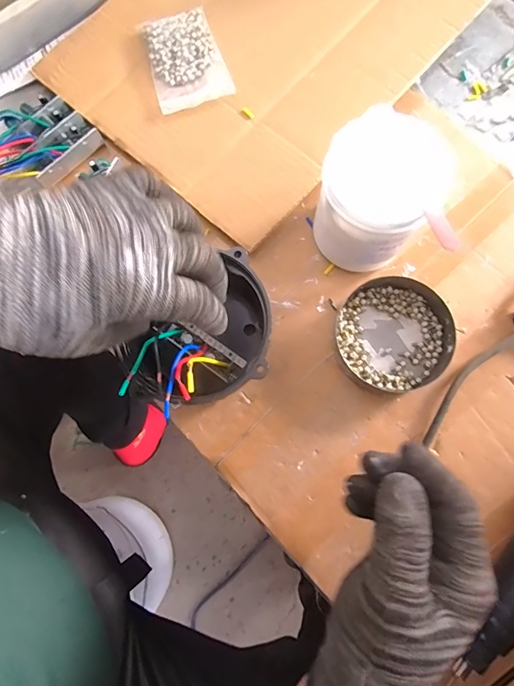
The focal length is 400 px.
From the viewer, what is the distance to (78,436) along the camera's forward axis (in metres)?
0.918

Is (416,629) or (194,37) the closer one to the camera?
(416,629)

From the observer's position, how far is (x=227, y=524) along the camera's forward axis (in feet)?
2.892

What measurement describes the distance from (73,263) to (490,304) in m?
0.374

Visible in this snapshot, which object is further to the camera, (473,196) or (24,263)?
(473,196)

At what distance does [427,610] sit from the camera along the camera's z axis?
201 mm

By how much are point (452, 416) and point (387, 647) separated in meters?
0.225

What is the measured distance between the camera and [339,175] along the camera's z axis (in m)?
0.313

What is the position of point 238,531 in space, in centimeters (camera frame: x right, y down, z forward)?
(-4.1, 41.4, 87.9)

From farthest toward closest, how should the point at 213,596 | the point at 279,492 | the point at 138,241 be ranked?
the point at 213,596 → the point at 279,492 → the point at 138,241

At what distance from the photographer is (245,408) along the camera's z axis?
380 mm

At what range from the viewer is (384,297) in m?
0.392

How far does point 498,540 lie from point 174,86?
0.545m

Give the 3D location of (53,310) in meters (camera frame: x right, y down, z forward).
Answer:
(-0.103, -0.016, 0.203)

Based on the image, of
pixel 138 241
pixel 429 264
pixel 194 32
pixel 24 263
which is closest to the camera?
pixel 24 263

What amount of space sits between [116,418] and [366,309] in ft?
1.708

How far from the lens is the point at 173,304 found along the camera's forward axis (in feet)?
0.742

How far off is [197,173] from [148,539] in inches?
27.39

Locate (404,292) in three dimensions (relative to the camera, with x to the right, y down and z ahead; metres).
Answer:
(0.143, -0.049, 0.390)

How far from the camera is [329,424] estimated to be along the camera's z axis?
1.208ft

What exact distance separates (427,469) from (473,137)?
385 mm

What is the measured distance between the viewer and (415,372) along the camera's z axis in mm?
379

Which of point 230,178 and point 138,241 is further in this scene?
point 230,178
